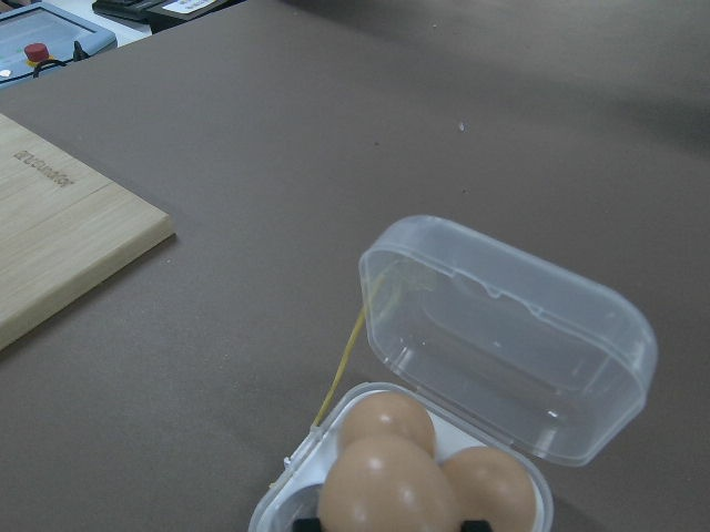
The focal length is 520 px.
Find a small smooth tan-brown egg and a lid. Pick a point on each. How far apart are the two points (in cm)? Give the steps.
Small smooth tan-brown egg: at (385, 412), depth ~ 21.5 cm
Lid: at (534, 351), depth ~ 22.7 cm
Gap across the image ~ 7.0 cm
Depth gap = 22.7 - 21.5 = 1.2 cm
Straight-line distance = sqrt(gap across the image**2 + depth gap**2) = sqrt(7.0**2 + 1.2**2) = 7.1 cm
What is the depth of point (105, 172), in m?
0.423
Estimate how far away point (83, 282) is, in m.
0.327
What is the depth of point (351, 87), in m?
0.535
